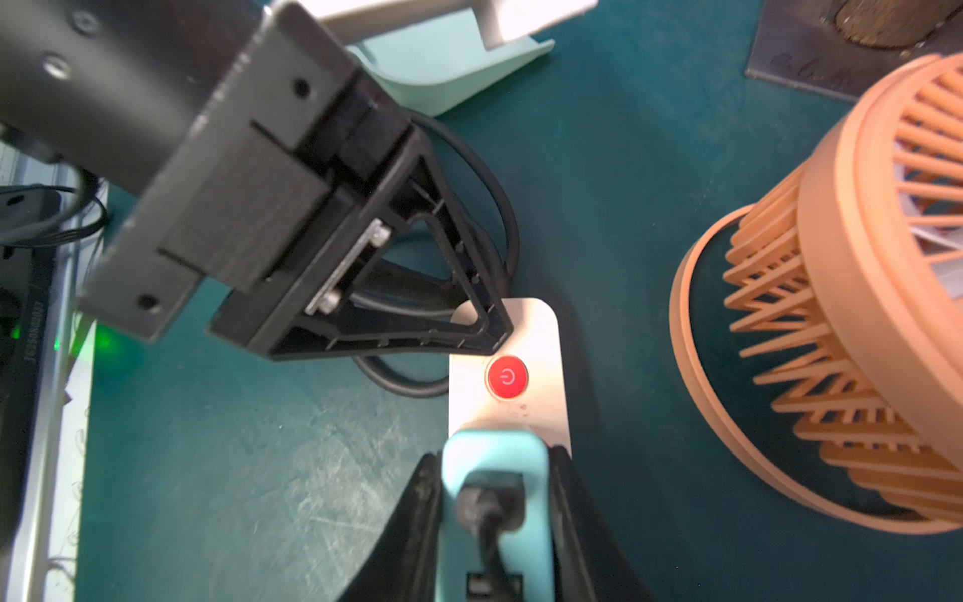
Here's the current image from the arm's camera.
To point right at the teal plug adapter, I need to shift 0.2 centimetres to the left and 1.8 centimetres up.
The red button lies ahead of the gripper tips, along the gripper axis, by 4.6 centimetres.
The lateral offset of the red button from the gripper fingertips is 0.5 centimetres to the right.
